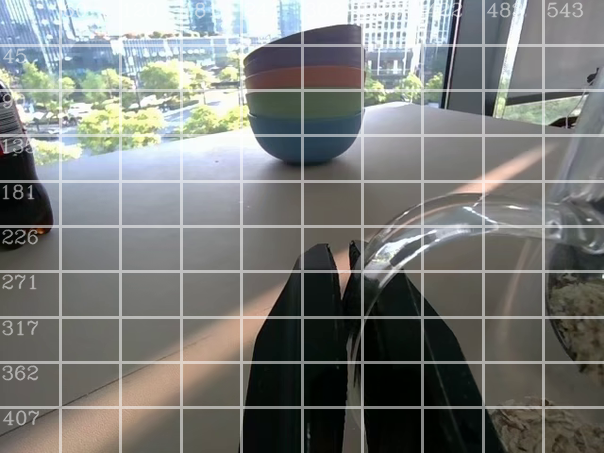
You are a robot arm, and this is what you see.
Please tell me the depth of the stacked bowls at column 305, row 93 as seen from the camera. roughly 334 millimetres
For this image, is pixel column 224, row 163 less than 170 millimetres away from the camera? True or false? false
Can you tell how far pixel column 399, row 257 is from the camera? roughly 77 millimetres
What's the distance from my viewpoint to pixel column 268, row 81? roughly 338 millimetres
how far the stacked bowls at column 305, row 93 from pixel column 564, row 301 roughly 257 millimetres
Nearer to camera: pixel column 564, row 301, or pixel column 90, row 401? pixel column 90, row 401
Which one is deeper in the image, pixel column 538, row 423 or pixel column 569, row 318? pixel column 569, row 318
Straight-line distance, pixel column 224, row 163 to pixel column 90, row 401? roughly 288 millimetres
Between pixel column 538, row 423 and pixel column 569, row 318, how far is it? roughly 61 millimetres
